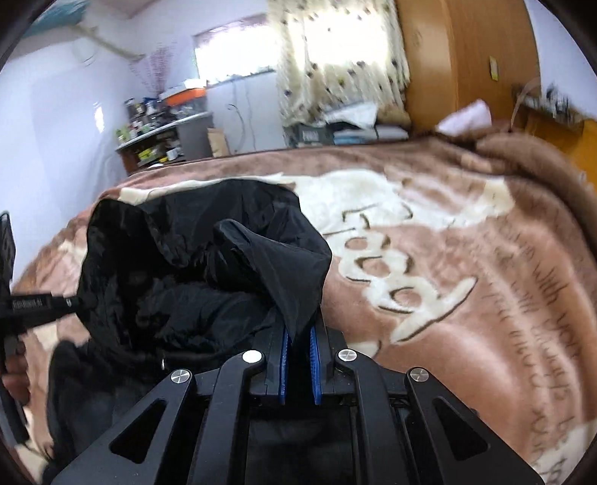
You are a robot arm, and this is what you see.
- The black garment located at (x=192, y=262) — depth, in centimetres? Round it. Reply in plain English.
- Along the camera's viewing axis, the black garment located at (x=192, y=262) is 26 cm out.
- Point (x=383, y=207) — depth, in centimetres? Round it. Reply in plain English.
- Along the camera's viewing axis, point (x=383, y=207) is 46 cm out.
- Point (x=321, y=351) — depth, in centimetres? Round it. Reply in plain English.
- Along the camera's viewing axis, point (x=321, y=351) is 8 cm out.
- Point (x=466, y=183) — depth, in centimetres? Round it. Reply in plain English.
- Along the camera's viewing axis, point (x=466, y=183) is 47 cm out.
- Point (x=319, y=89) — depth, in centimetres? Round it. Reply in plain English.
- Along the camera's viewing axis, point (x=319, y=89) is 130 cm out.
- Point (x=278, y=426) — depth, in centimetres? Round it. Reply in plain English.
- Along the camera's viewing axis, point (x=278, y=426) is 13 cm out.
- What's farther from the viewpoint: point (x=252, y=158) or point (x=337, y=284)? Reply in plain English.
- For point (x=252, y=158) versus point (x=337, y=284), the deeper object is point (x=252, y=158).
